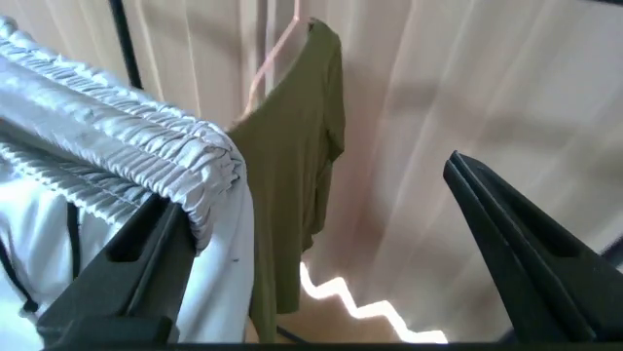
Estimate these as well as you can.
Quick one: point column 384, row 30 or point column 274, row 60, which is farther out from the camera? point column 274, row 60
Is it point column 308, row 331 or point column 558, row 22 that's closer to the camera? point column 558, row 22
Need depth of point column 477, row 33 from the camera. Measure in cm. 49.1 cm
Please tell me the depth of point column 431, row 35 as seen from the camera. Measure in cm. 51.5 cm
